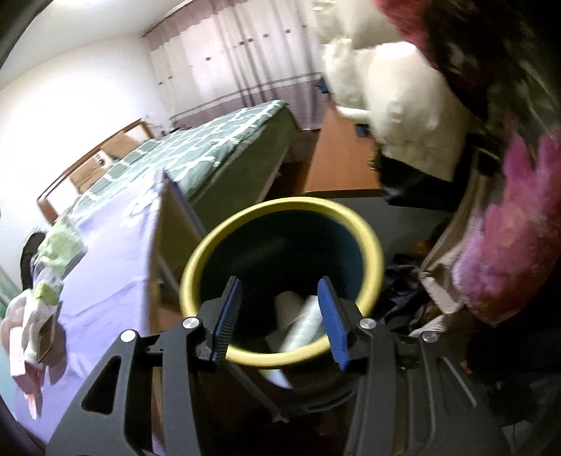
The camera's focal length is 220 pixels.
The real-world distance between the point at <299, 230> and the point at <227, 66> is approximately 3.06 m.
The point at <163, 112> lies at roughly 2.80 m from the camera.
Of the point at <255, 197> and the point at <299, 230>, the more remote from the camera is the point at <255, 197>.
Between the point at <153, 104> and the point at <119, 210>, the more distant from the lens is the point at <153, 104>.
